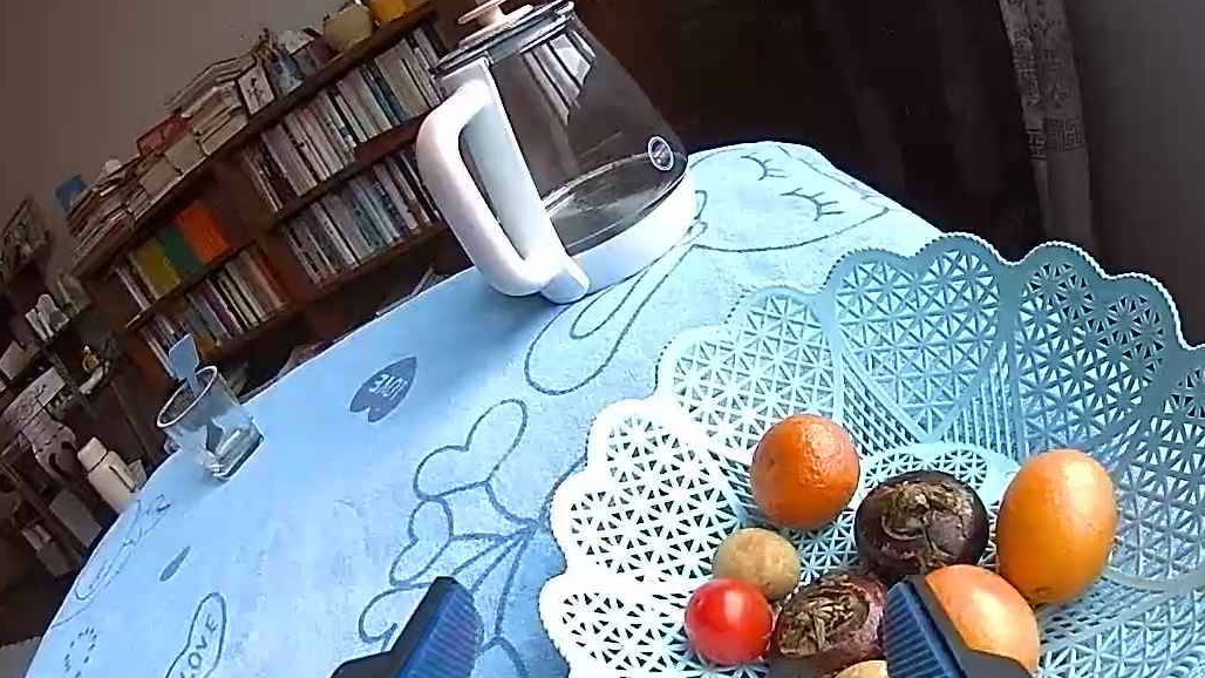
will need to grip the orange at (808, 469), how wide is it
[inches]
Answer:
1.4 in
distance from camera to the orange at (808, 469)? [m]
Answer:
0.232 m
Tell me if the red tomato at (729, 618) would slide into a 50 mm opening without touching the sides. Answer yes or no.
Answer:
yes
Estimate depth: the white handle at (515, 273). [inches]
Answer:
16.7 in
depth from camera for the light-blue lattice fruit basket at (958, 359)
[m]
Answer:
0.259 m
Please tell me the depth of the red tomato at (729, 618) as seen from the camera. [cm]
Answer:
20.3 cm
